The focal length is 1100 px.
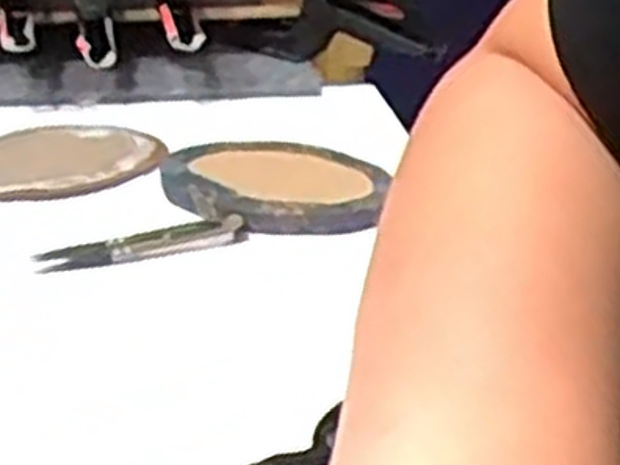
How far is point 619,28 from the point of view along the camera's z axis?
0.313 meters

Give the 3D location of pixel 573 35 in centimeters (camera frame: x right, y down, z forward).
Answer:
(8.0, -6.0, 33.2)

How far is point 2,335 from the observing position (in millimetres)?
543

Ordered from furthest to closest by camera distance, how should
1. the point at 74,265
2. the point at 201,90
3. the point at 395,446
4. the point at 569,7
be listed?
1. the point at 201,90
2. the point at 74,265
3. the point at 569,7
4. the point at 395,446

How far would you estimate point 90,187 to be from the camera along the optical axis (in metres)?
0.620

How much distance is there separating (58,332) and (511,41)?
287 mm

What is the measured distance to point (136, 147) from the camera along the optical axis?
658 millimetres

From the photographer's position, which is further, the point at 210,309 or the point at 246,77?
the point at 246,77

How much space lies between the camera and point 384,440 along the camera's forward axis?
0.776 ft

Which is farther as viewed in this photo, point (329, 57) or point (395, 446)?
point (329, 57)

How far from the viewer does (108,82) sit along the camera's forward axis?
2.434ft

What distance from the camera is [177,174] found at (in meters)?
0.607

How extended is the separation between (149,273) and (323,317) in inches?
4.06

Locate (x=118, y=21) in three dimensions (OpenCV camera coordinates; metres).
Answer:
(-0.130, -0.144, 0.767)

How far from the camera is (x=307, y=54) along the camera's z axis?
79.3 cm

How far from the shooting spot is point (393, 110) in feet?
2.643

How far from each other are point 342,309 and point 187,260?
0.095m

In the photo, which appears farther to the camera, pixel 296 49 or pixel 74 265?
pixel 296 49

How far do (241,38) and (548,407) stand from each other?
599mm

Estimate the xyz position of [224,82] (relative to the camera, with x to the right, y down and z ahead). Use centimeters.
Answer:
(-5.8, -10.2, 75.8)

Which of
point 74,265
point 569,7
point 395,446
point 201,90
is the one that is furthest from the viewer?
point 201,90

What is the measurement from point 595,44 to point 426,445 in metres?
0.150
